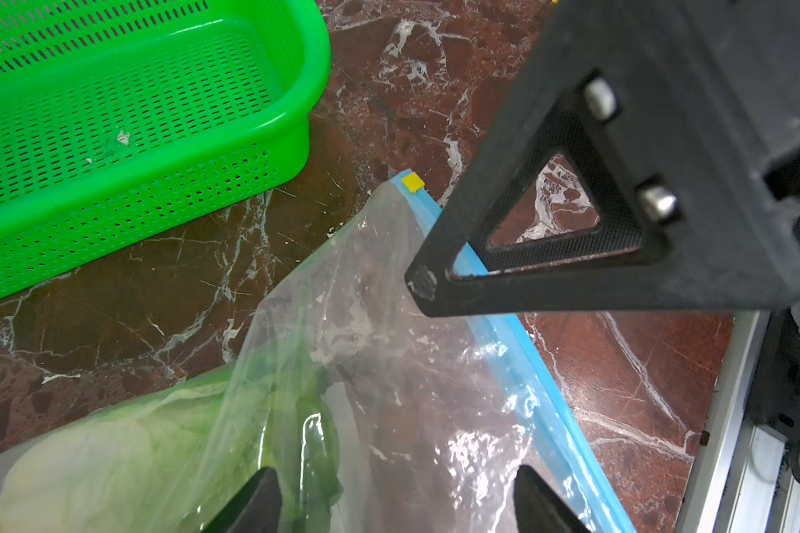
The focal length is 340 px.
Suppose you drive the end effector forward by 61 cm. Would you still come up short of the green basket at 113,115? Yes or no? No
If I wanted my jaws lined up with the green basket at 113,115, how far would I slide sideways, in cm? 26.4 cm left
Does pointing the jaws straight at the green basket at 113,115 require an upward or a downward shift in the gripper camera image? Up
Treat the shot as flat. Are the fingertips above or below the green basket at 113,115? Below
